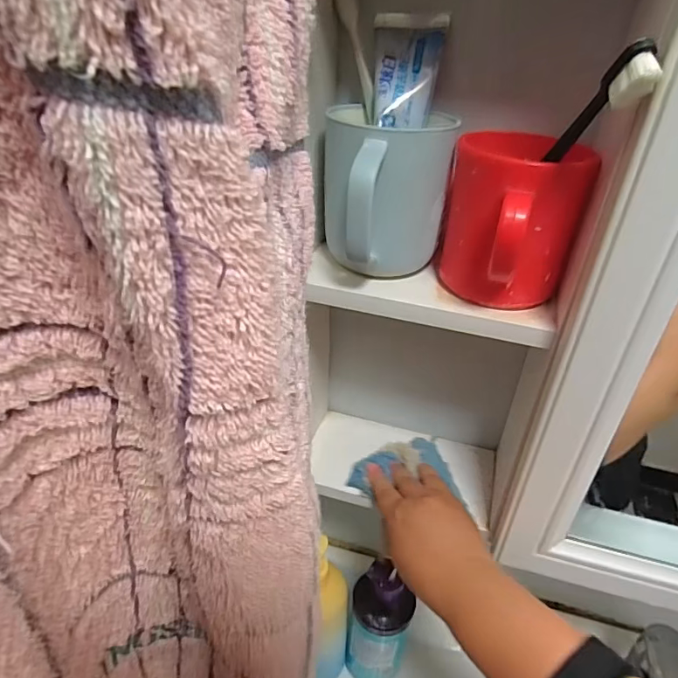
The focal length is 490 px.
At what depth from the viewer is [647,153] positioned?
0.736 ft

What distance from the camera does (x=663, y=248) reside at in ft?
0.794

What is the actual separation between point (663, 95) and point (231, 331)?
226 millimetres

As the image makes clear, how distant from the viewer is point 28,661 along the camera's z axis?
0.368 feet

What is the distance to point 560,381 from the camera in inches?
11.82

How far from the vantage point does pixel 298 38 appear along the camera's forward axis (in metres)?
0.144

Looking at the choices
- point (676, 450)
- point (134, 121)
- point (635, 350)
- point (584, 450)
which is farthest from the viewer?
point (676, 450)

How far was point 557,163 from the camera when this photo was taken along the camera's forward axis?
10.71 inches

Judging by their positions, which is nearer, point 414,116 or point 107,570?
point 107,570

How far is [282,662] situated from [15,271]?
16.1cm

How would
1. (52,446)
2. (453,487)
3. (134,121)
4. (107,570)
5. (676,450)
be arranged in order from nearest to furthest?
1. (134,121)
2. (52,446)
3. (107,570)
4. (453,487)
5. (676,450)

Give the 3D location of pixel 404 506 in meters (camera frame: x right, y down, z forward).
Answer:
(0.054, 0.135, 0.386)

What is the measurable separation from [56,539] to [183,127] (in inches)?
4.60

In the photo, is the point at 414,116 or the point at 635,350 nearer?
the point at 635,350

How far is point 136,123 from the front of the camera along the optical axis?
78 millimetres

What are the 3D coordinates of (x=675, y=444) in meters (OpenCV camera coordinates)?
(1.231, 0.384, 1.702)

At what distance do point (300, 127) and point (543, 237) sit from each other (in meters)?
0.183

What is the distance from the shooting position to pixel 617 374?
0.287m

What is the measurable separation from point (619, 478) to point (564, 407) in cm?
68.2

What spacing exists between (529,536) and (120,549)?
0.322 metres

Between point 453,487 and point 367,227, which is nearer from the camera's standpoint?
point 367,227

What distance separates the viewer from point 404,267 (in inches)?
13.54

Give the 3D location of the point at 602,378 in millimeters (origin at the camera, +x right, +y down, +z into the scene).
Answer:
(162, 24, 290)
